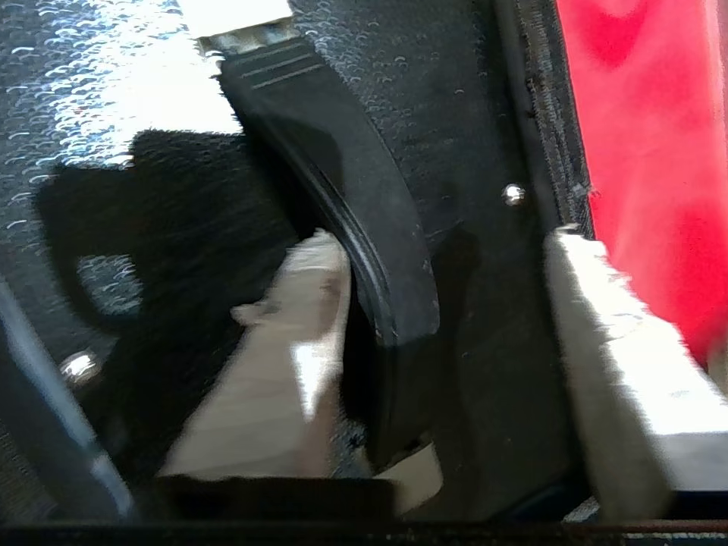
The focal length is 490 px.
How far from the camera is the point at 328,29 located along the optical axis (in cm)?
16.1

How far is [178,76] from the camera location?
14.9 centimetres

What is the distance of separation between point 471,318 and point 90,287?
5.28 inches

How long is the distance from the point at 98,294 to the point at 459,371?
0.132 metres

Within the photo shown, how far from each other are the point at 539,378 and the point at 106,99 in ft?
0.636

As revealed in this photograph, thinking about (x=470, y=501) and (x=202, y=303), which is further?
(x=470, y=501)

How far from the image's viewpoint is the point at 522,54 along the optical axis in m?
0.180

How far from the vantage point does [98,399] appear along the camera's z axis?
162 millimetres

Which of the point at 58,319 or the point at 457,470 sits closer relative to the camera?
the point at 58,319

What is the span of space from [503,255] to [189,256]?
0.387 ft

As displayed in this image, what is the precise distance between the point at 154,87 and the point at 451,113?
0.099 metres

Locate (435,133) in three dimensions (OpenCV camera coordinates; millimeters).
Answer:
(27, -52, 180)

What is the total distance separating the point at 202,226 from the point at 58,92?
0.170 ft

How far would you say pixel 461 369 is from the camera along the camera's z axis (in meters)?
0.201

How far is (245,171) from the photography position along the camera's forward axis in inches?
6.23

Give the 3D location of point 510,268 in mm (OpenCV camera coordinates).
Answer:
(61, -2, 200)

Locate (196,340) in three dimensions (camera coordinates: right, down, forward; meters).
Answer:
(-0.054, 0.022, 0.165)

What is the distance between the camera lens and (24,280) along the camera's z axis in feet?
0.496

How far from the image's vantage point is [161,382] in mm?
165

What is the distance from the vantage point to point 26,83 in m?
0.141
